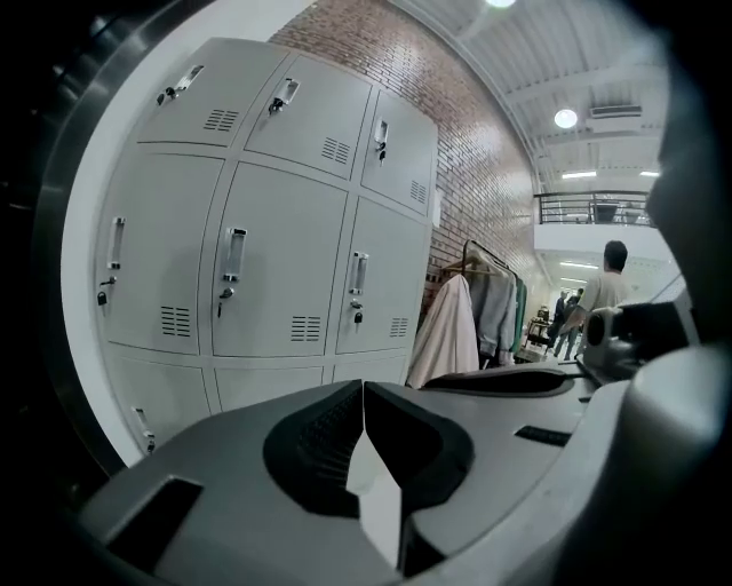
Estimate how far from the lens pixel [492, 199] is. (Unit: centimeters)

177.6 centimetres

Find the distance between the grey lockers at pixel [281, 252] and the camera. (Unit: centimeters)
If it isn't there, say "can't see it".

34.9 centimetres

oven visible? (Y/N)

N

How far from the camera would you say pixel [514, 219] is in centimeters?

220.1 centimetres

